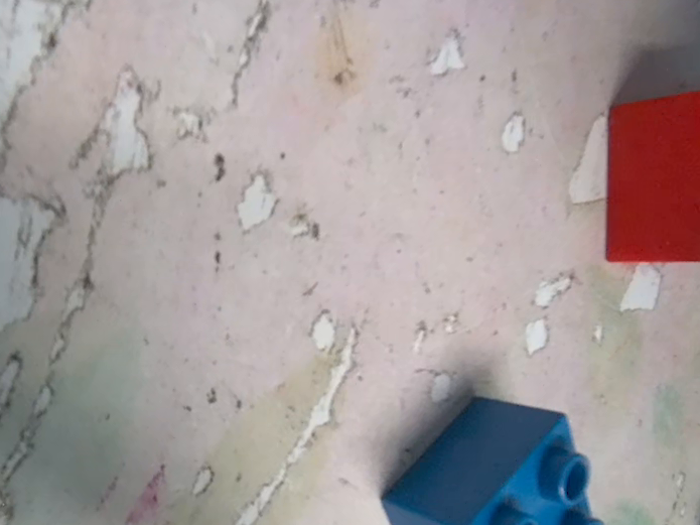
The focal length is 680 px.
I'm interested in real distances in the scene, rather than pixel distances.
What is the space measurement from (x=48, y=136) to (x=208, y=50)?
2.8 cm

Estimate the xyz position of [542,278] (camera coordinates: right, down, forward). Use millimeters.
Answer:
(38, 5, 164)

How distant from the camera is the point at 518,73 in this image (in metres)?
0.15

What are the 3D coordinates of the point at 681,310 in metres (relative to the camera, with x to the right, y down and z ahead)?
(0.080, 0.015, 0.207)

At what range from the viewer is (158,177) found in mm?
97

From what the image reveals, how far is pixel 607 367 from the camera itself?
0.610 feet

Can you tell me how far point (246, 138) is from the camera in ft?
0.35

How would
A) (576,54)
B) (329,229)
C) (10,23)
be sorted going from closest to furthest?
1. (10,23)
2. (329,229)
3. (576,54)

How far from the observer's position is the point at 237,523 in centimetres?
11.0

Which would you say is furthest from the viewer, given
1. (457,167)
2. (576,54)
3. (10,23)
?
(576,54)

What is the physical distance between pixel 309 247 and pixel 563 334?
77 mm

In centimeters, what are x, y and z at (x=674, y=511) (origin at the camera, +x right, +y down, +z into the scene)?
(8.9, 6.9, 21.9)

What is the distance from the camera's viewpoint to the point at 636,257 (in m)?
0.17

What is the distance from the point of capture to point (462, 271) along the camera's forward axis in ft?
0.48

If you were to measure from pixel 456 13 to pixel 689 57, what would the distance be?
7.9 centimetres

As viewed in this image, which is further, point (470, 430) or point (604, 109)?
point (604, 109)

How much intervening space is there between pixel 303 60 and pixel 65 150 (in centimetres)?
4.2

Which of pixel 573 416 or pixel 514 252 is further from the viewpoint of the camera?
pixel 573 416

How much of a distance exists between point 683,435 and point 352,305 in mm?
133

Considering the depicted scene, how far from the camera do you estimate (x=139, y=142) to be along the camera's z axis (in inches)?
3.74

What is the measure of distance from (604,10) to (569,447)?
0.08 m

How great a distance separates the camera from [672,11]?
187 mm

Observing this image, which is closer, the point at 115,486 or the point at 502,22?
the point at 115,486
